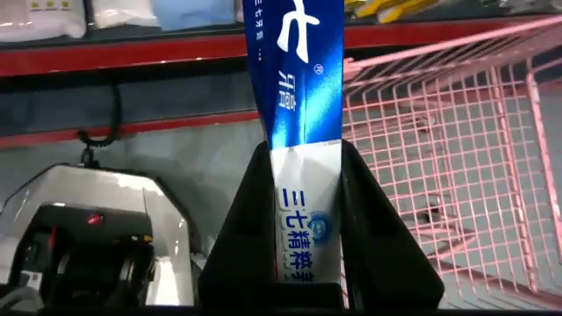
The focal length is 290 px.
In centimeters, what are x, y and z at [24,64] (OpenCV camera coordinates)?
(-40.7, -15.4, 46.7)

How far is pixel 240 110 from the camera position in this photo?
35.48 inches

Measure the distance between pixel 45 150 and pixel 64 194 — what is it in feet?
0.952

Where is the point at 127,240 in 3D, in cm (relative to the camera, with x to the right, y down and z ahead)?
(-38.5, 21.0, 74.8)

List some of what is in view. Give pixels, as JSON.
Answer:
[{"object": "cart", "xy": [457, 167]}]

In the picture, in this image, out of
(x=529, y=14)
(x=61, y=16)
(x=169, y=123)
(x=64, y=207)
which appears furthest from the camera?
(x=169, y=123)

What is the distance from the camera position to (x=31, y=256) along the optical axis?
0.715 metres

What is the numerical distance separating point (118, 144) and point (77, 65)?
19.65 inches

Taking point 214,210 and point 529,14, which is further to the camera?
point 214,210

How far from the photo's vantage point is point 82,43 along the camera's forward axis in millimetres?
452

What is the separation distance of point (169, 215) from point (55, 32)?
0.449 metres

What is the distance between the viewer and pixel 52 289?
28.58 inches

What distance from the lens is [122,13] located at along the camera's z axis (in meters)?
0.448

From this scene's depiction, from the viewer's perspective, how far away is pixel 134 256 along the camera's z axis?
0.750m

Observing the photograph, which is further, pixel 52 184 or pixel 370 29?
pixel 52 184

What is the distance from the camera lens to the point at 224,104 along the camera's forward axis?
2.934 ft

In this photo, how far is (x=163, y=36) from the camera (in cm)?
46.7

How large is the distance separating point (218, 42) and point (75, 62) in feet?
0.774
